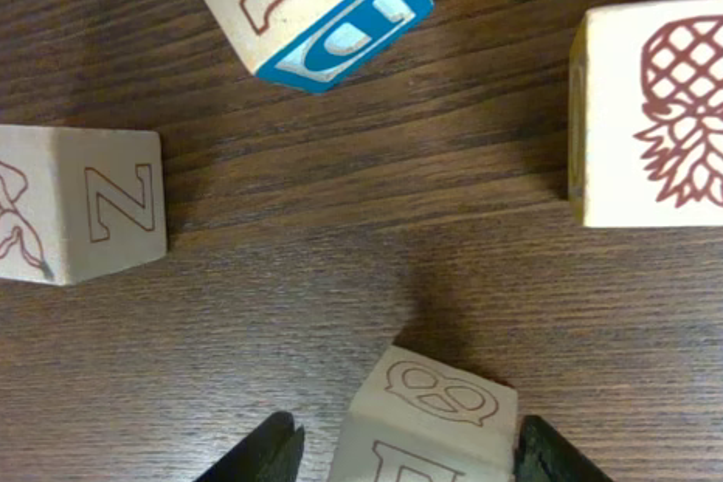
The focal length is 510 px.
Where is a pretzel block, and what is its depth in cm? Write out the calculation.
Position in the image: (419, 473)
Edge pixels: (340, 436), (506, 481)
Apparent span = √((506 - 340)² + (481 - 436)²) = 172 px
Physical span ≈ 3.0 cm
Depth = focal length · physical span / apparent span = 510 · 3.0 / 172 = 8.9 cm
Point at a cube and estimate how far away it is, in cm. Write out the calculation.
Position in the image: (51, 188)
Edge pixels: (44, 282), (51, 127)
Apparent span = √((51 - 44)² + (282 - 127)²) = 155 px
Physical span ≈ 3.0 cm
Depth = focal length · physical span / apparent span = 510 · 3.0 / 155 = 9.9 cm
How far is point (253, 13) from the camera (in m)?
0.08
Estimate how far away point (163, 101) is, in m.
0.12
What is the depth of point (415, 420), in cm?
8.9
